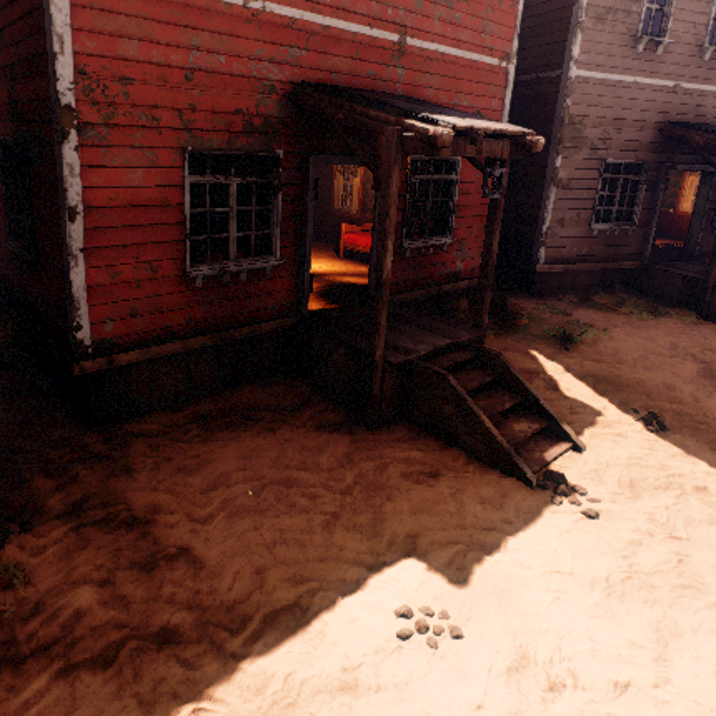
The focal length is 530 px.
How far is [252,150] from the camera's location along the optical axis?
6.31 meters

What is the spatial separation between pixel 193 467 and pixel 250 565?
5.13 feet

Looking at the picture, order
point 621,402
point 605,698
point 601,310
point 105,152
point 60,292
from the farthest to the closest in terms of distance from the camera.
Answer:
point 601,310, point 621,402, point 60,292, point 105,152, point 605,698

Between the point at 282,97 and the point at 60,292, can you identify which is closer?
the point at 60,292

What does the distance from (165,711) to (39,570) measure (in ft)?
5.48

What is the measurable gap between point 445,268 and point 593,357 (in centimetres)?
288

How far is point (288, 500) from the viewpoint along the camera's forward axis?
541 centimetres

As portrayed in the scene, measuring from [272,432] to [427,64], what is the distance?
6.10 m

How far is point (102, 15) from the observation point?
4.66 m

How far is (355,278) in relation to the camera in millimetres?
10231

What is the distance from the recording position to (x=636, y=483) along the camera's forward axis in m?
6.35

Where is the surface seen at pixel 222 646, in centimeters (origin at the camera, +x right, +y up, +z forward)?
(-97, -199, 393)

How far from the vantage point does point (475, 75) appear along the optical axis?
29.3ft

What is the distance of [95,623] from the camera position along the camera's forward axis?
395 centimetres

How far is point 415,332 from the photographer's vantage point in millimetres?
7564

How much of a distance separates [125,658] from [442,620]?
89.4 inches

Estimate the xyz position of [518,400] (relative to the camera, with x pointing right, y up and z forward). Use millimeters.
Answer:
(1997, -487, 7132)

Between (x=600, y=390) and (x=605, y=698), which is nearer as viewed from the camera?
(x=605, y=698)

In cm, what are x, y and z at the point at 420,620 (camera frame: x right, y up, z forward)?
(43, -189, 427)

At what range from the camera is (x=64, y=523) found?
4.76 metres

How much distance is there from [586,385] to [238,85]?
644 cm

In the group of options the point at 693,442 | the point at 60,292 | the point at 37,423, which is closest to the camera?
the point at 60,292
